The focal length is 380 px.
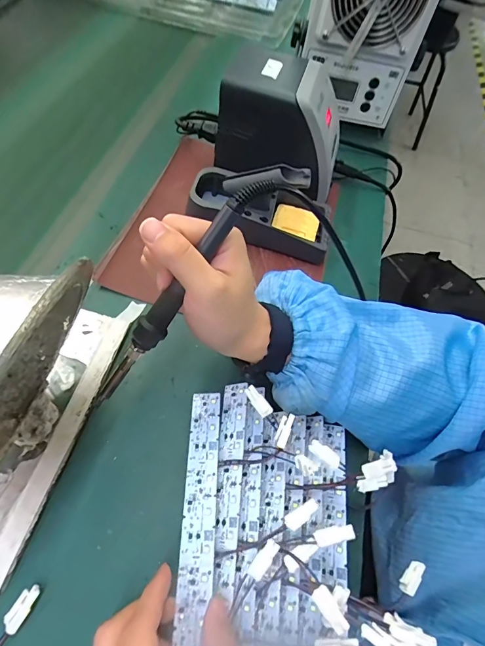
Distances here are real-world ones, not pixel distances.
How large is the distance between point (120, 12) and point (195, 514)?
952mm

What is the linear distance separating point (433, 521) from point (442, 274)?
0.657m

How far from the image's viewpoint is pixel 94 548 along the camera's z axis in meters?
0.276

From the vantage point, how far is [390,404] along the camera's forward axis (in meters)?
0.309

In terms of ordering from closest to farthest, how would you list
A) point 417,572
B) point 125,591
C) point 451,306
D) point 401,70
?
1. point 125,591
2. point 417,572
3. point 401,70
4. point 451,306

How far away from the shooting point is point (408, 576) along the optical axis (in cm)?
29.5

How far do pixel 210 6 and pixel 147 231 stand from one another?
0.862 m

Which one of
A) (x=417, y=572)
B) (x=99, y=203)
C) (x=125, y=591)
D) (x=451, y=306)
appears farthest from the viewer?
(x=451, y=306)

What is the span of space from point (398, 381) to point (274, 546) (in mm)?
156

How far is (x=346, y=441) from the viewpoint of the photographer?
1.098 feet

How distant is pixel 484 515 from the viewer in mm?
286

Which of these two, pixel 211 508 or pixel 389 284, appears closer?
pixel 211 508

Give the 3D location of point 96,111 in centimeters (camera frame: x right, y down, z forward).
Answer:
(-20.5, -29.5, 52.8)

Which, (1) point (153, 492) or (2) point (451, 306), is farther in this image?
(2) point (451, 306)

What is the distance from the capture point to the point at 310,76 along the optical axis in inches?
17.28

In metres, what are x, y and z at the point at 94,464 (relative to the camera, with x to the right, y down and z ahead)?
(-0.119, 0.114, 0.304)

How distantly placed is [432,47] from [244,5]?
1.233 meters

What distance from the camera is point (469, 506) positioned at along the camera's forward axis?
295 millimetres

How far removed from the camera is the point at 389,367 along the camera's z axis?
31.3 centimetres

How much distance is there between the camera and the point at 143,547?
0.281 m

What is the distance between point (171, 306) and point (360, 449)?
0.211 metres

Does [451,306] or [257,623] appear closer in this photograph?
[257,623]

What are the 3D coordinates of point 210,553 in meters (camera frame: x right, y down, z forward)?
(-0.022, 0.161, 0.264)
